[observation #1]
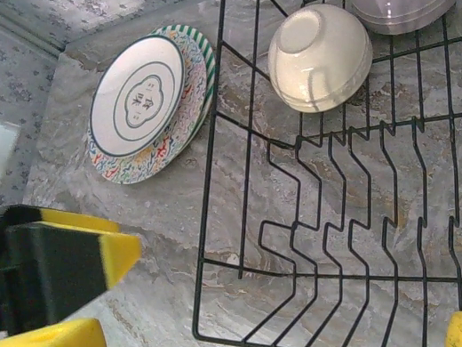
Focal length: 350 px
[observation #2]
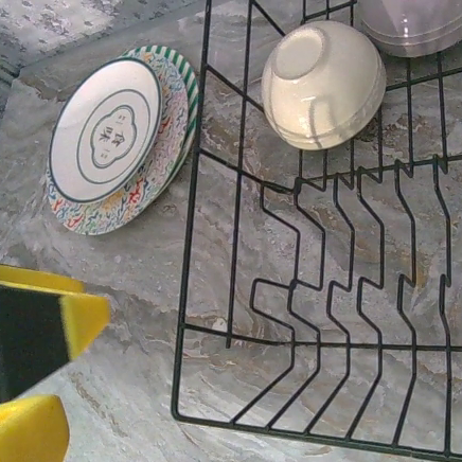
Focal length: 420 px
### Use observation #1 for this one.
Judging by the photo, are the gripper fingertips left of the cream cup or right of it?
left

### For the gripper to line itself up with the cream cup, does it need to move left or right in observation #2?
right

